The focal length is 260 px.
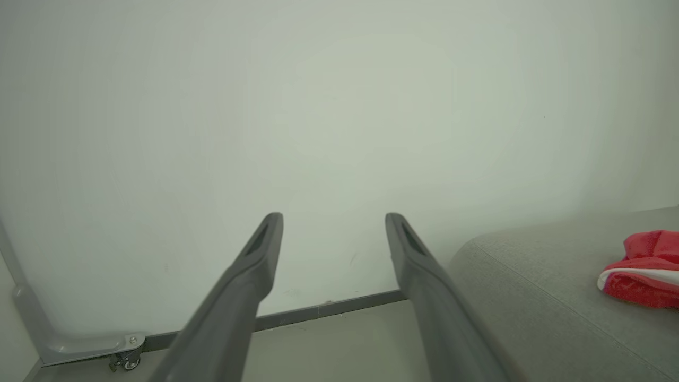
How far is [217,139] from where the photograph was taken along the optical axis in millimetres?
543

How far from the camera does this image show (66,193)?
488 mm

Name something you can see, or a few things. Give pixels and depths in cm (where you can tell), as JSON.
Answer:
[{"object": "wall", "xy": [334, 217], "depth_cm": 68.6}, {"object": "shorts", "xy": [641, 267]}]

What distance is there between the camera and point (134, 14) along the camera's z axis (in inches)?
17.21

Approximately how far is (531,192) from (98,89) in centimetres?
119.5

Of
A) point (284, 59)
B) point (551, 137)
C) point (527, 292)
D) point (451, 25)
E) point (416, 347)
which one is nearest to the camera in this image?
point (527, 292)

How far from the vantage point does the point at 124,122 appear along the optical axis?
1.592 feet

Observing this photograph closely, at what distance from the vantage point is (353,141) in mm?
629

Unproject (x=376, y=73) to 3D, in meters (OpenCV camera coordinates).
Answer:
(0.085, -0.300, 0.589)

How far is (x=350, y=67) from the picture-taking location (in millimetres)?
569

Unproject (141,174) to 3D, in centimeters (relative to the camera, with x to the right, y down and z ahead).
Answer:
(-40.9, -5.9, 52.0)

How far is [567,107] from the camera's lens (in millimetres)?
778

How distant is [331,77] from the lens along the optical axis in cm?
56.6

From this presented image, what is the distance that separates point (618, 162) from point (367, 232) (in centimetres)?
107.3

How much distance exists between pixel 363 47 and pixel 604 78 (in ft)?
2.722

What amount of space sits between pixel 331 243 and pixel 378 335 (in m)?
0.300

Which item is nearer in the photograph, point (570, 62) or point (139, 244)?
point (139, 244)

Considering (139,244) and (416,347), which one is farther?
(416,347)
